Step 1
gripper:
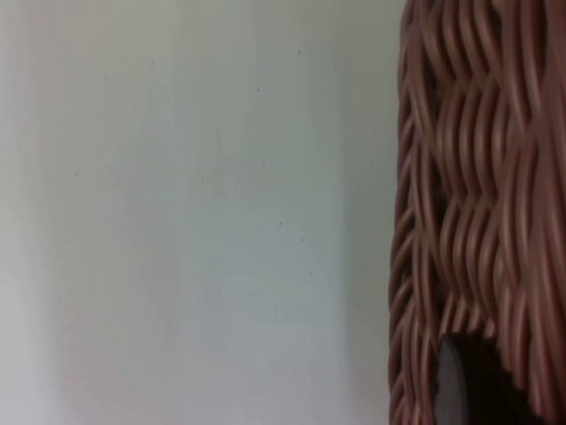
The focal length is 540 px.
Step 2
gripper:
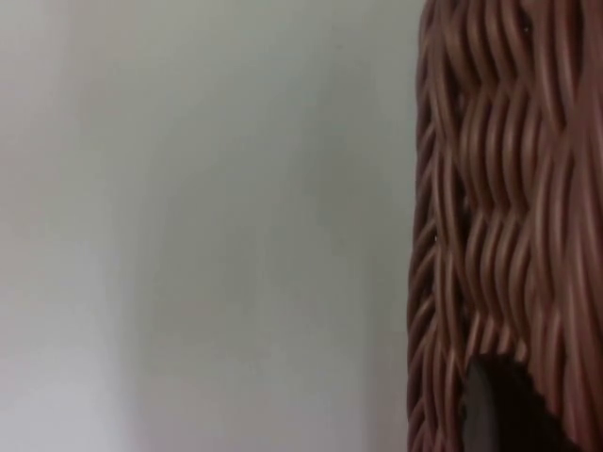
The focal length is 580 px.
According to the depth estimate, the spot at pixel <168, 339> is 19.7 cm from the camera.
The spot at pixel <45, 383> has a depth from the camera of 17.6 cm.
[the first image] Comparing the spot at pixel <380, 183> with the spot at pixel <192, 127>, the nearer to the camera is the spot at pixel <192, 127>.
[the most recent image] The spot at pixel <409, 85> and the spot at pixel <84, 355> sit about 16.4 cm from each other.
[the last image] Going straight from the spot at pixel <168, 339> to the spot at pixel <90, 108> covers 7.9 cm.
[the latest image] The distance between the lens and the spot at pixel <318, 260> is 22.7 cm.
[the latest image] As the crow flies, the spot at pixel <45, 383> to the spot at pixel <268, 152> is 10.8 cm.
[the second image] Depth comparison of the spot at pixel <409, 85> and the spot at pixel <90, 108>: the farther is the spot at pixel <409, 85>.
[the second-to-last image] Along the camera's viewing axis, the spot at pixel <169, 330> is 25.7 cm out.
